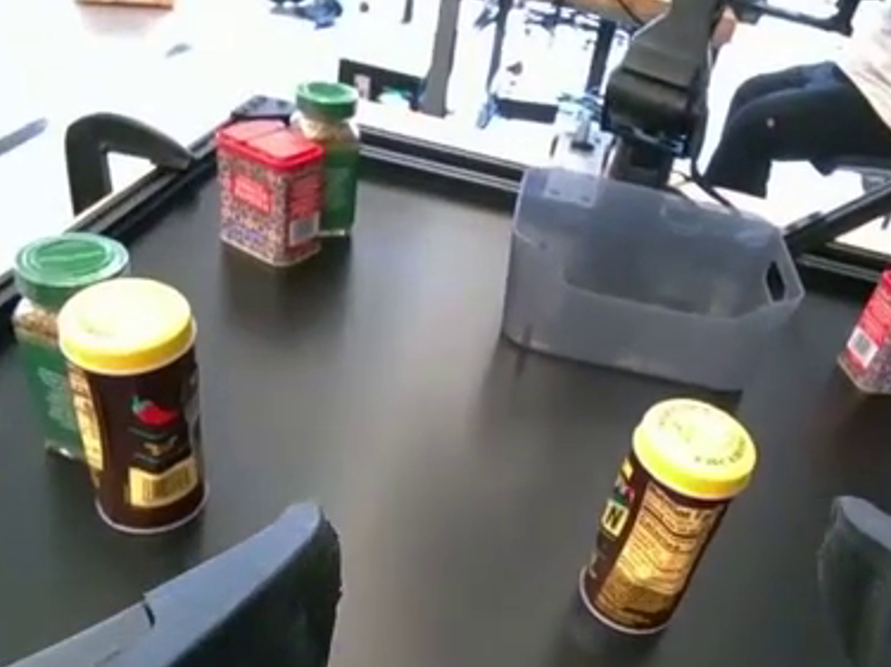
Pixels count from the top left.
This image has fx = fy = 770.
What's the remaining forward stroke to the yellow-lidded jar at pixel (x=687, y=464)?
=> 202mm
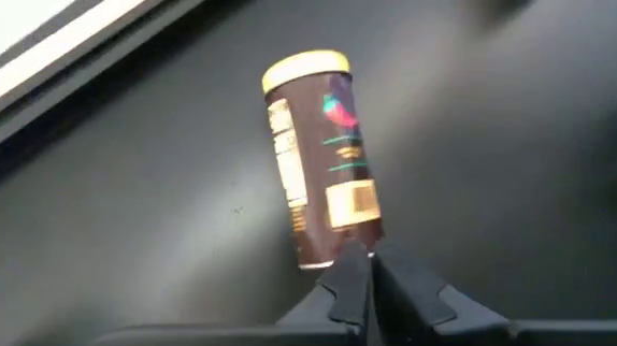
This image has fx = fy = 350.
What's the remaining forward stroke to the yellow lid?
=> 73mm
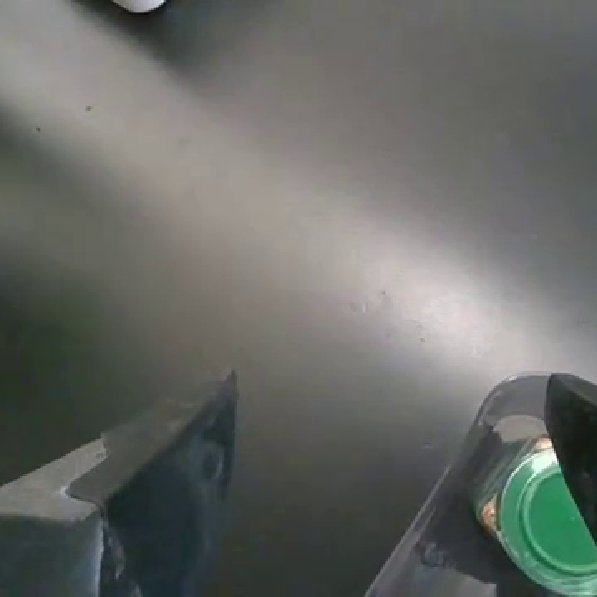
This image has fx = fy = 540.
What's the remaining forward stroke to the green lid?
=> 34mm
